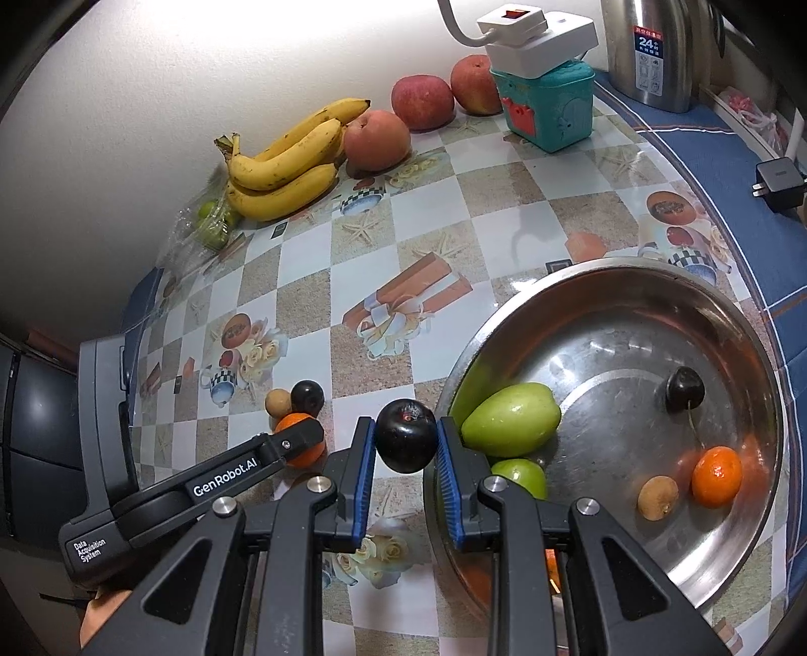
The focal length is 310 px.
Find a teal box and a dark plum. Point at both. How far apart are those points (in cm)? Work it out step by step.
Teal box: at (552, 108), depth ≈ 18.0 cm
Dark plum: at (406, 443), depth ≈ 10.9 cm
Difference across the image ≈ 26.8 cm
Depth difference = 18.0 - 10.9 = 7.1 cm
Straight-line distance = √(difference across the image² + depth difference²) = √(26.8² + 7.1²) = 27.7 cm
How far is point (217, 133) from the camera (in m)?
0.33
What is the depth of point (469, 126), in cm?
28.1
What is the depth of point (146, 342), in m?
0.42
